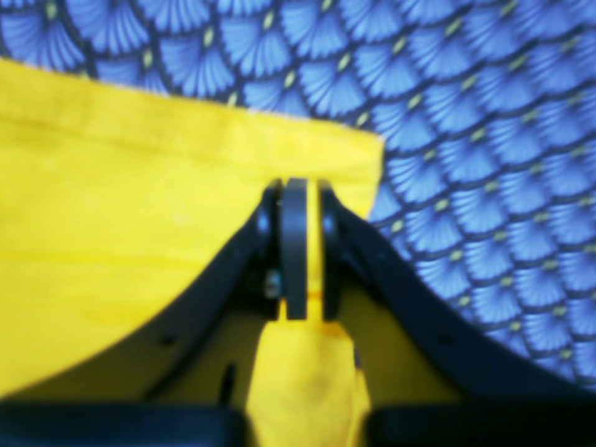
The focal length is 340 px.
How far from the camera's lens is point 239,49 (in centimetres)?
14.5

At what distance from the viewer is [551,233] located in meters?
0.179

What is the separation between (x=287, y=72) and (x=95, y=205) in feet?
0.328

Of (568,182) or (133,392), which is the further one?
(568,182)

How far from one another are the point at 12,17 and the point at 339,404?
0.222 metres

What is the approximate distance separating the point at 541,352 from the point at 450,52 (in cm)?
17.2

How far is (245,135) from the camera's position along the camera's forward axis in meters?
0.151

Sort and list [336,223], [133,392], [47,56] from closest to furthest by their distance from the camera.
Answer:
[133,392]
[336,223]
[47,56]

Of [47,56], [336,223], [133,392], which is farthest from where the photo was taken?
[47,56]

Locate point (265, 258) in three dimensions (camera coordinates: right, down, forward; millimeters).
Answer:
(-9, 9, 92)

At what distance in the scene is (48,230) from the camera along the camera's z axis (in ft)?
0.484

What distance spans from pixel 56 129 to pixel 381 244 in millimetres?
140

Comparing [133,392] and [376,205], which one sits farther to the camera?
[376,205]

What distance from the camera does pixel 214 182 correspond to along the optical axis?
15.2cm

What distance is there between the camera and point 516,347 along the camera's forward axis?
186 millimetres

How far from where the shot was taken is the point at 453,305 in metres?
0.176

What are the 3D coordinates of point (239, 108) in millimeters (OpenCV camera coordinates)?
(-25, -50, 149)

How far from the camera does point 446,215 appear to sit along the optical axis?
0.168 metres

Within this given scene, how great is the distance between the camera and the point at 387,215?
16.4 centimetres

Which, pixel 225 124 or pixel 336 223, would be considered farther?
pixel 225 124

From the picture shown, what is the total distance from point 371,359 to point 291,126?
10.7cm

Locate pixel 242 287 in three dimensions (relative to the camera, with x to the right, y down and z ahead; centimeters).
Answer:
(-1.2, 1.4, 7.6)
